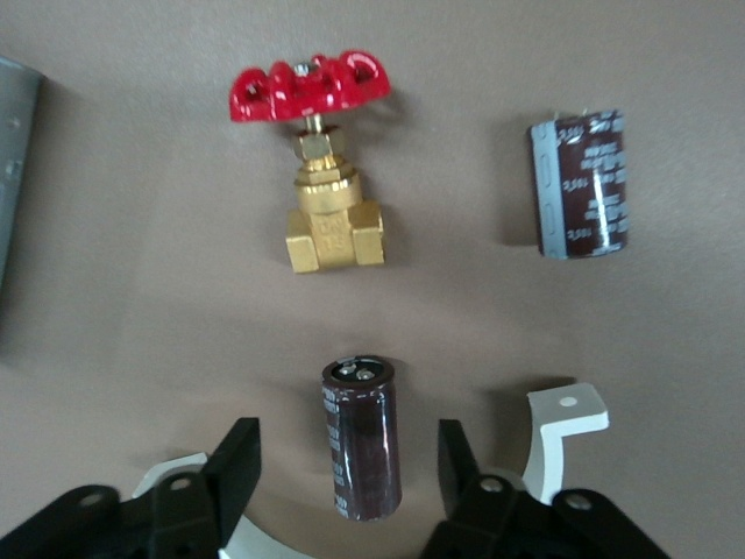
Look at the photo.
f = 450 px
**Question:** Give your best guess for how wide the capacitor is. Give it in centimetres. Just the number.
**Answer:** 2.8

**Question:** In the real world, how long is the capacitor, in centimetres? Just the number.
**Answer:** 6.7

